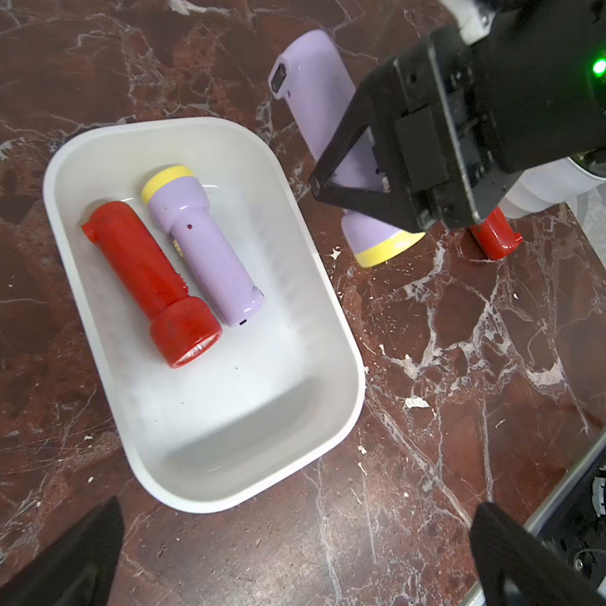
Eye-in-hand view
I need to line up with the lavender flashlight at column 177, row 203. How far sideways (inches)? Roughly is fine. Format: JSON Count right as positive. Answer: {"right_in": -3}
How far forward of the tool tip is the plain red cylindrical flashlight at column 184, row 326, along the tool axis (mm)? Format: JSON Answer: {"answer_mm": 158}
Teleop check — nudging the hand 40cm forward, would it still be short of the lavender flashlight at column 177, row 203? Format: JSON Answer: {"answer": false}
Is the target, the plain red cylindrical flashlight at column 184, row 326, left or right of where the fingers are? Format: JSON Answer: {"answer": "left"}
